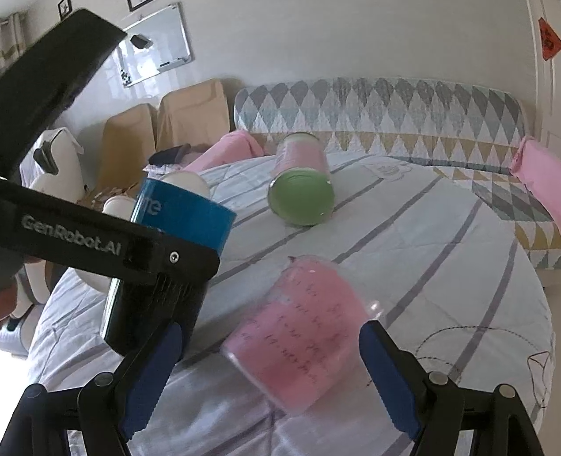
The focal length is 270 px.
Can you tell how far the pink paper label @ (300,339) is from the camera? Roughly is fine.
Approximately 111 mm
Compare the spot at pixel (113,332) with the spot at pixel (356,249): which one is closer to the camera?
The spot at pixel (113,332)
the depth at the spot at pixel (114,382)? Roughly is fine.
Approximately 62 mm
